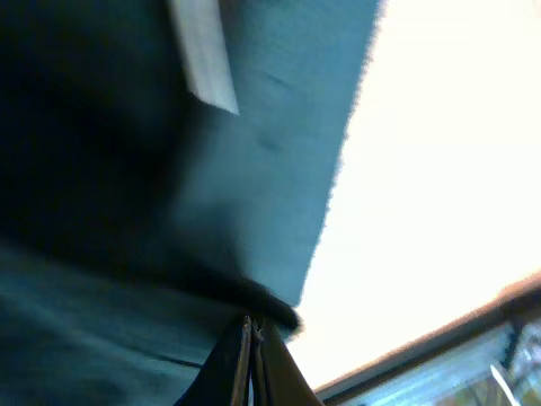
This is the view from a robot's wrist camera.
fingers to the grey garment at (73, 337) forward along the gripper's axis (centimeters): 4
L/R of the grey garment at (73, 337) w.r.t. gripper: left
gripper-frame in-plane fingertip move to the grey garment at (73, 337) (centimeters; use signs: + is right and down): -8, 5
